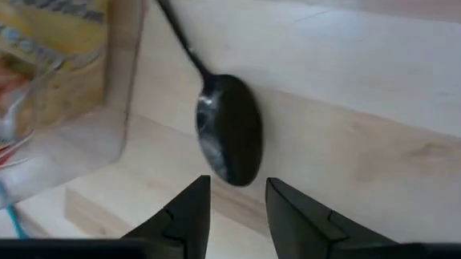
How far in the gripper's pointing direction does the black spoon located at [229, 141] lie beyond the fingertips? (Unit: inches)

1.3

